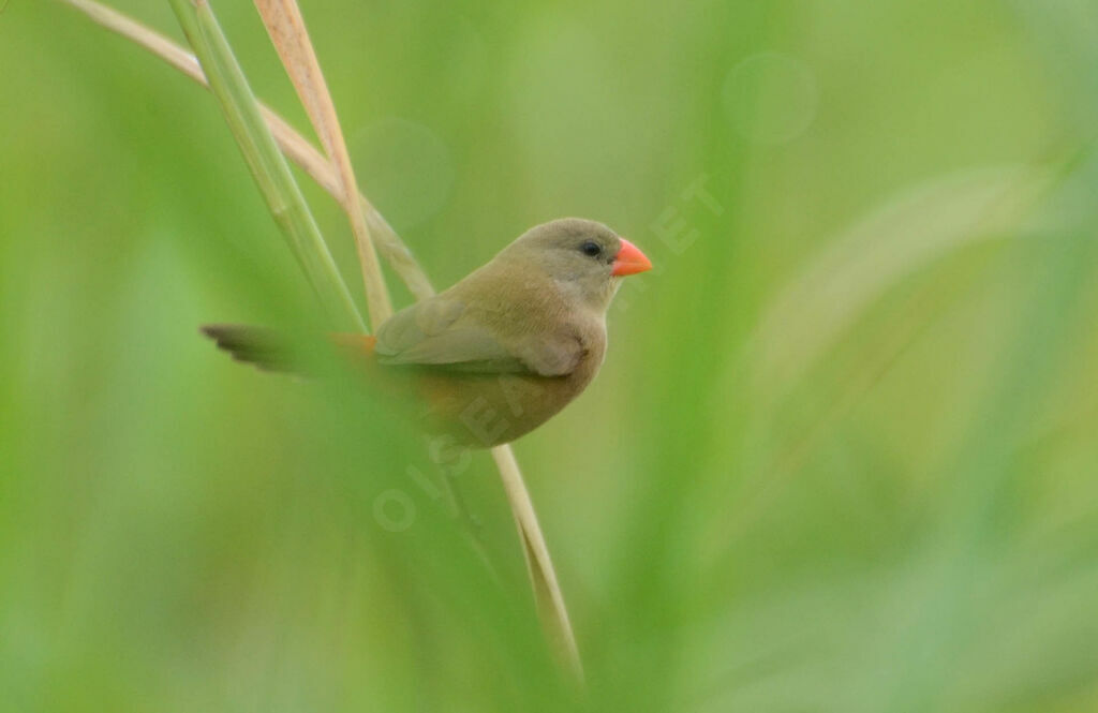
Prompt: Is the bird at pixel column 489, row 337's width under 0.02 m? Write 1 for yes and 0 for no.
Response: 0

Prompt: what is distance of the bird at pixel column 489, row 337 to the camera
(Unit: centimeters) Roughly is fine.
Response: It's about 46 cm away.

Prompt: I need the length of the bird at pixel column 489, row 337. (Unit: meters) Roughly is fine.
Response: Approximately 0.10 m.

